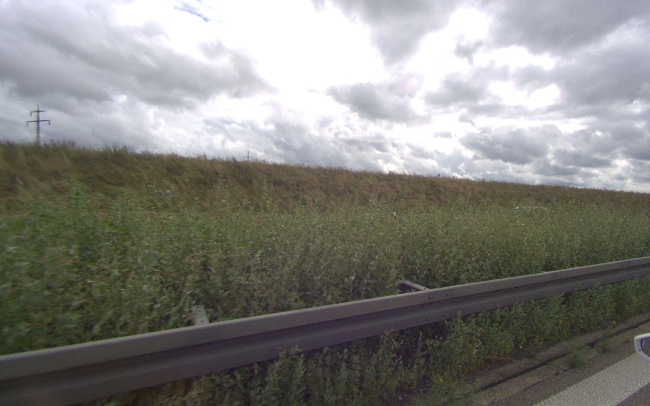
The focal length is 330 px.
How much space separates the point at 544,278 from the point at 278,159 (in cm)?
2781

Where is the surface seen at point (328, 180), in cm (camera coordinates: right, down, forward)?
(10, -206, 2918)

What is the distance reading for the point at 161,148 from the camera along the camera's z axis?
25044mm

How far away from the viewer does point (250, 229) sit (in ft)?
9.50

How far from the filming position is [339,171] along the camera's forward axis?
1253 inches

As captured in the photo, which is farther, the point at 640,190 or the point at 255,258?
the point at 640,190

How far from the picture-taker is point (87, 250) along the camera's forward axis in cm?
251

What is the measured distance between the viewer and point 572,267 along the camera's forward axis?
4.28 m

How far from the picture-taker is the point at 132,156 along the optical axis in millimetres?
23007

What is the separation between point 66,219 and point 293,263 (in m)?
1.94

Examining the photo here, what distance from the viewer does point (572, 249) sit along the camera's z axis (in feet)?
15.3

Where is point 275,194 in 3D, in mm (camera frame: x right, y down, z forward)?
(-3934, -833, 25259)

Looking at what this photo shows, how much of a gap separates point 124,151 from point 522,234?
25.4 metres

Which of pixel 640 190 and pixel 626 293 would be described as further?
pixel 640 190

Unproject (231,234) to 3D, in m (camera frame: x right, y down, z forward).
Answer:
(-0.88, 0.25, 3.03)

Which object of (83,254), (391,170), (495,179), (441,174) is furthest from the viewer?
(495,179)

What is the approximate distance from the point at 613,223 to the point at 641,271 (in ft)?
2.80

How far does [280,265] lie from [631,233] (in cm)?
627

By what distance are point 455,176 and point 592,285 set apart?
3879 cm

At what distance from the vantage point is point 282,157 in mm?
30283

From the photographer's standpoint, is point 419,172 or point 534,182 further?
point 534,182

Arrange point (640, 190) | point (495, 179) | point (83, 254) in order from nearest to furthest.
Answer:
1. point (83, 254)
2. point (495, 179)
3. point (640, 190)

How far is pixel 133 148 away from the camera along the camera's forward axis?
2492 centimetres
